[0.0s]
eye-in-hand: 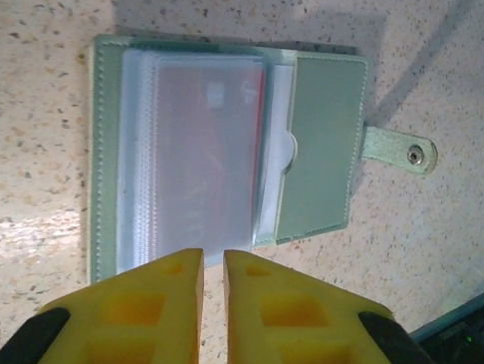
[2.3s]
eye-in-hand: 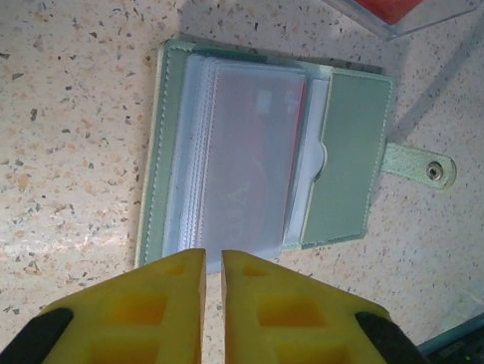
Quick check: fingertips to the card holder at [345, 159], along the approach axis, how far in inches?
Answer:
5
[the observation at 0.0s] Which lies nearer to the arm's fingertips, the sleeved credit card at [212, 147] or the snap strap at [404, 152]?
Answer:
sleeved credit card
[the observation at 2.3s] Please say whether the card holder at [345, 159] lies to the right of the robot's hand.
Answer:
Yes
